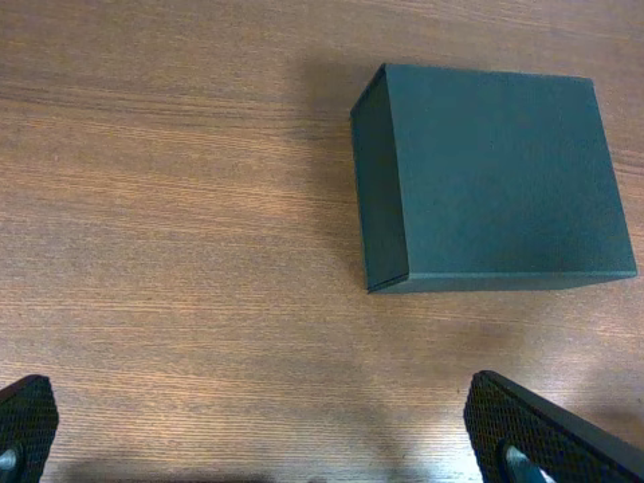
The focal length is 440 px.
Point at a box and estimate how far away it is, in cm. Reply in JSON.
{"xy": [491, 209], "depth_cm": 34.2}
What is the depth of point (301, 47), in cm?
44.9
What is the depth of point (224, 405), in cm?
35.7
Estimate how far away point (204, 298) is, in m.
0.374
